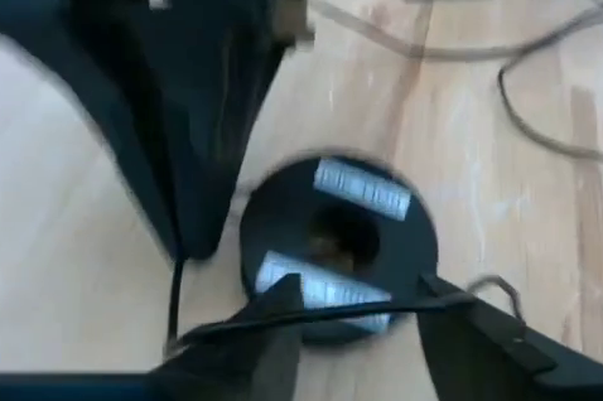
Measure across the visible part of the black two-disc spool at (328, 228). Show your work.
Real span ≈ 6.6 cm
Edge pixels: (240, 236), (429, 219)
Apparent span = √((429 - 240)² + (236 - 219)²) = 190 px
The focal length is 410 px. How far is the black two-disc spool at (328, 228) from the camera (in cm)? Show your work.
Distance = focal length × real span / apparent span = 410 × 6.6 / 190 = 14.2 cm
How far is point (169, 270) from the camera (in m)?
0.160
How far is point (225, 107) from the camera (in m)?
0.103
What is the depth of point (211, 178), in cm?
11.1
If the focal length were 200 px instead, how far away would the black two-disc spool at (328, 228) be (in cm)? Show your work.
Distance = focal length × real span / apparent span = 200 × 6.6 / 190 = 6.9 cm
